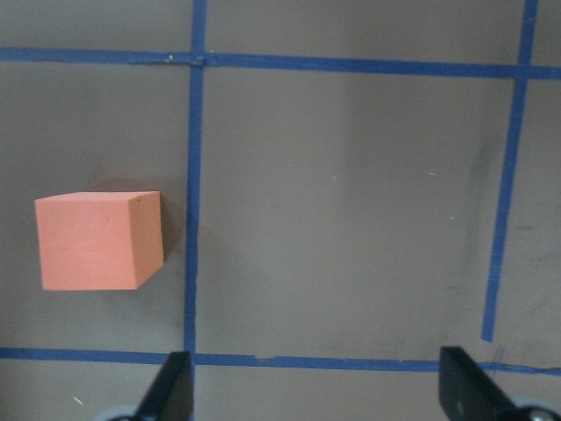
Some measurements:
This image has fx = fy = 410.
[INFO] L/R offset to the orange block: left: 12.9 centimetres
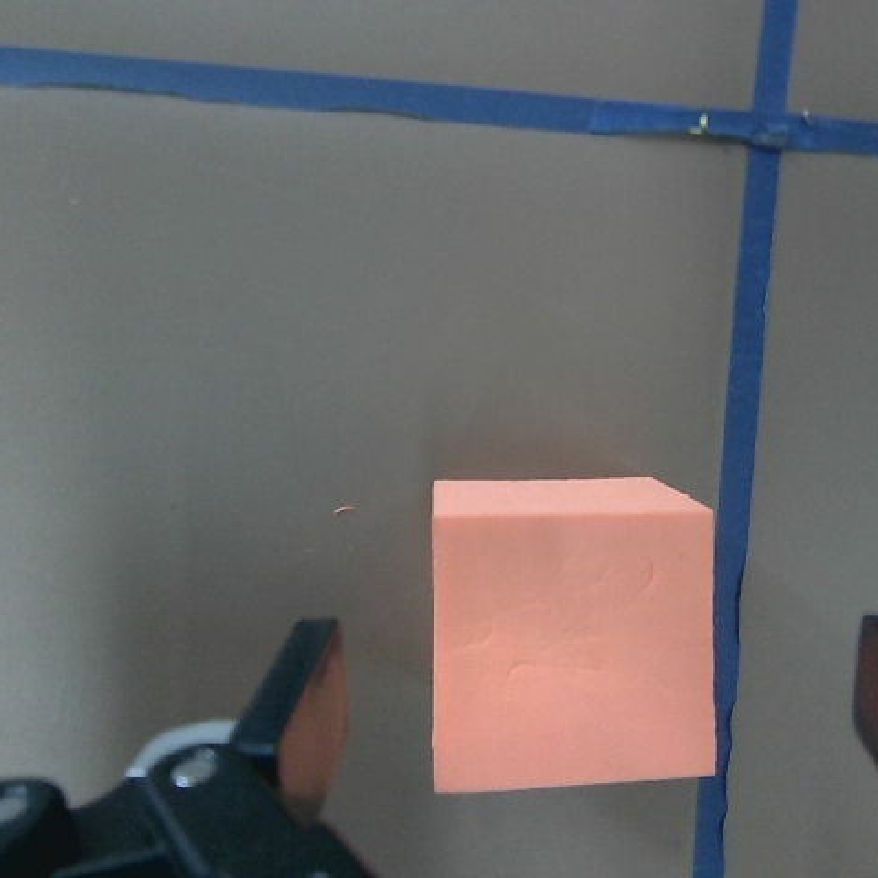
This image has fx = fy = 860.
[INFO] L/R offset to the orange block: left: 0.4 centimetres
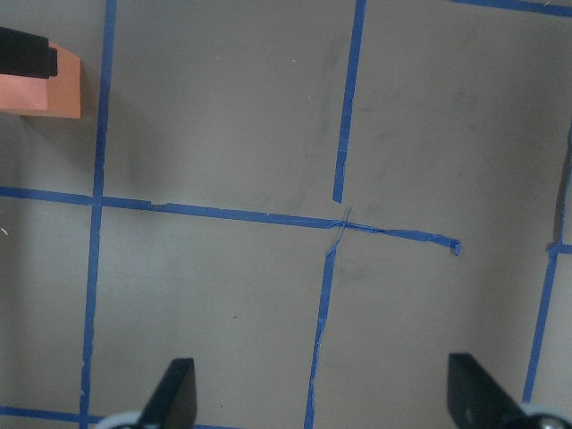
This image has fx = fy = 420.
[INFO] L/R offset to the orange block: left: 22.0 centimetres
